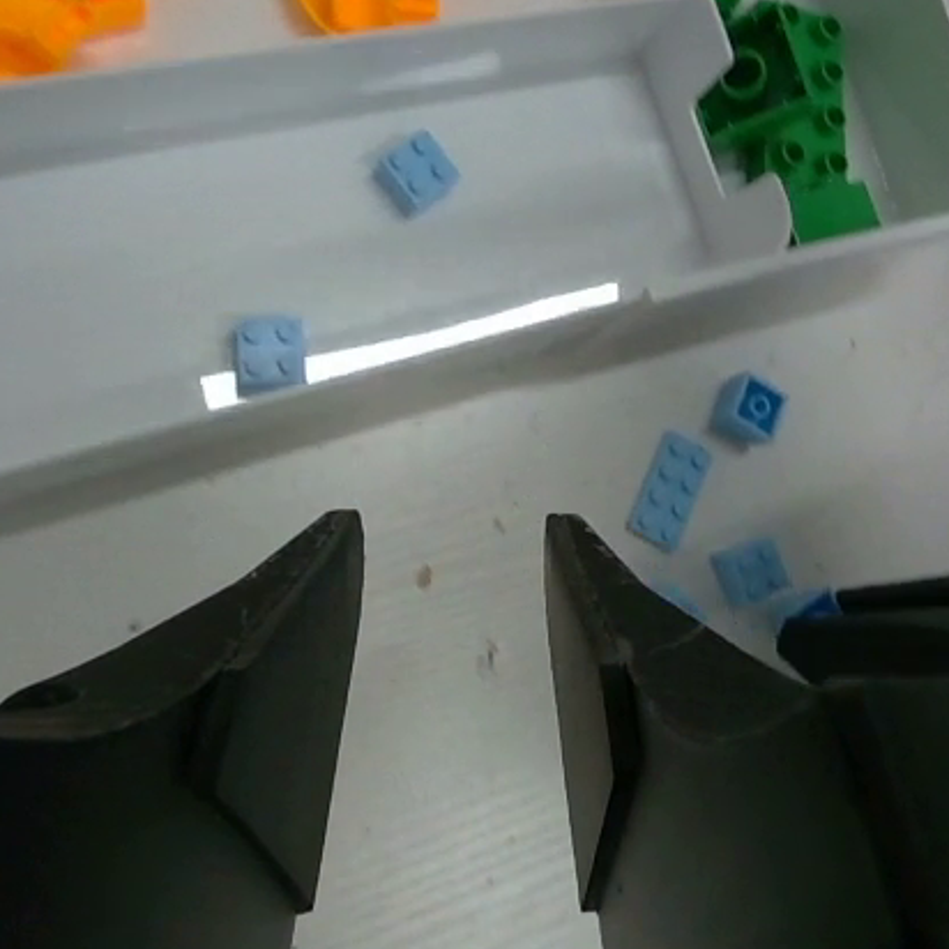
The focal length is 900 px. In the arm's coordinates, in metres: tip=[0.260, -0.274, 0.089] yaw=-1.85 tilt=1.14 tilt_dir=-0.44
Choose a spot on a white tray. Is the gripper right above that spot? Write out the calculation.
White tray: pixel (12, 272)
Spot straight below the gripper: (369, 569)
Error right in the picture ≈ -0.087 m
Error up in the picture ≈ 0.067 m
Picture right, in the arm's axes = (cos(yaw), sin(yaw)) = (cos(-1.85), sin(-1.85)) = (-0.276, -0.961)
Picture up, in the arm's axes = (-sin(yaw), cos(yaw)) = (0.961, -0.276)
Move = error right × picture right + error up × picture up = -0.087 × (-0.276, -0.961) + 0.067 × (0.961, -0.276) = (0.088, 0.065) m
Target = tip + move = (0.260, -0.274) + (0.088, 0.065) = (0.348, -0.209) m
Length of the move = √(0.088² + 0.065²) = 0.109 m
Lined up (within 0.02 m)? 0.109 ≥ 0.02, so no
